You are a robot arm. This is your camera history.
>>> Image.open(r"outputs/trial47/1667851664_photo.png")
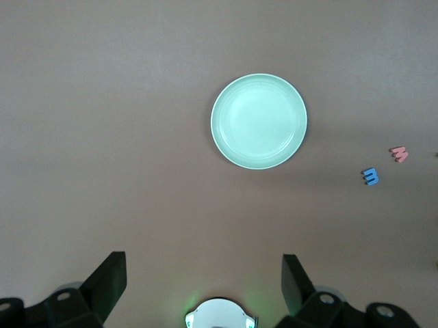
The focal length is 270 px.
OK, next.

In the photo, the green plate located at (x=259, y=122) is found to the right of the gripper.
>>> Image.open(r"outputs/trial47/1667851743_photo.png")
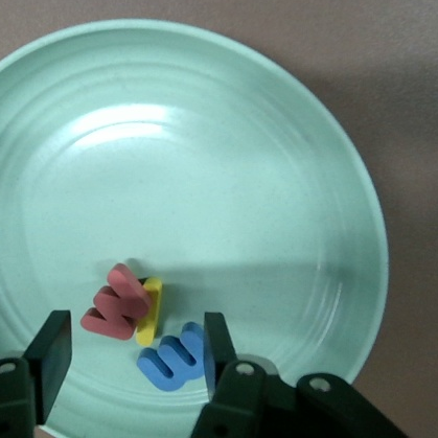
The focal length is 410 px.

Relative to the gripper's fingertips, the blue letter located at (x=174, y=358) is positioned 1.6 centimetres to the right, 2.1 centimetres down and 2.9 centimetres forward.
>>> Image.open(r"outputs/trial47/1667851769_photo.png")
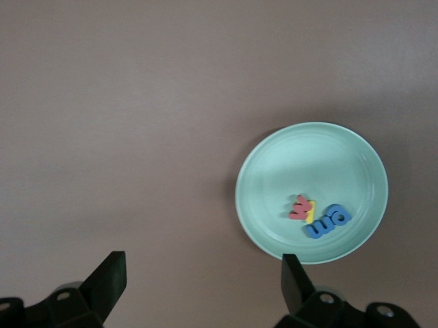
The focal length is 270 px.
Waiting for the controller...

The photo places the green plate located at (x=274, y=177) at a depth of 37.8 centimetres.
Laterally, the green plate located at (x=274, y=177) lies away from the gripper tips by 8.5 centimetres to the right.
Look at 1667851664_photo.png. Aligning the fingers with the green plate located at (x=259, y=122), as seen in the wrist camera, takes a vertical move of 12.1 centimetres up.
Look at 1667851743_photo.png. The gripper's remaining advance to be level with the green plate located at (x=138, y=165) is 2.5 centimetres.
